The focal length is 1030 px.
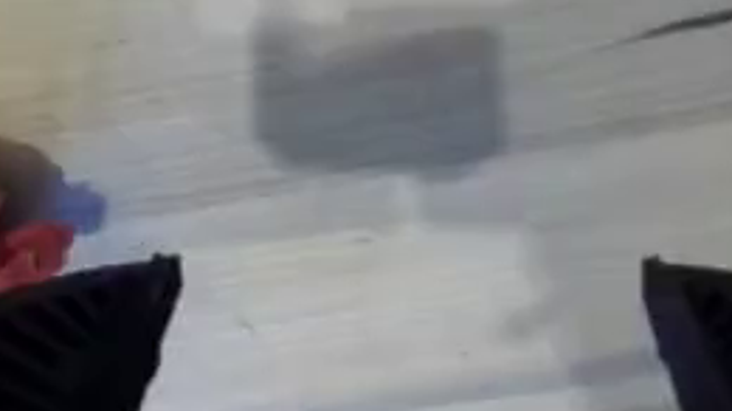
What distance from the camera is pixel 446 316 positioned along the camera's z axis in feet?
1.17

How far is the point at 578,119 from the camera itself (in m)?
0.33

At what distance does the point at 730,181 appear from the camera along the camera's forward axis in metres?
0.34

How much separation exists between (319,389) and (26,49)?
0.15m

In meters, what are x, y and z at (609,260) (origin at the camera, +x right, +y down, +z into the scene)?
(0.083, 0.019, 0.346)

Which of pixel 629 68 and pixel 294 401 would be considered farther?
pixel 294 401

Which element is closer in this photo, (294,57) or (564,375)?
(294,57)

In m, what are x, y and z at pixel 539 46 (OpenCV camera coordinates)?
(0.055, -0.050, 0.324)

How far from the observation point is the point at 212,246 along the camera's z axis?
0.35 m

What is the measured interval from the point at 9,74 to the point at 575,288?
20.0 centimetres

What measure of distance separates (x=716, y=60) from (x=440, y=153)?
0.09 m

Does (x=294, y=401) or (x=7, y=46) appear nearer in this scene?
(x=7, y=46)

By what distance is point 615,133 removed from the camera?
13.06 inches

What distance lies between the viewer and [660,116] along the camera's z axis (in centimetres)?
32.9

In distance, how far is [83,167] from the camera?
346 millimetres

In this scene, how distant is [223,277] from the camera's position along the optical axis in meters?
0.36

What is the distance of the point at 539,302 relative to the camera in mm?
353

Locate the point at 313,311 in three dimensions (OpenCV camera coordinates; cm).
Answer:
(-1.8, 3.7, 35.9)

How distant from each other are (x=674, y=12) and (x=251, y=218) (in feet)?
0.50

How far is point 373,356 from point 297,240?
0.05 meters

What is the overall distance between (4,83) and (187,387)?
0.12m
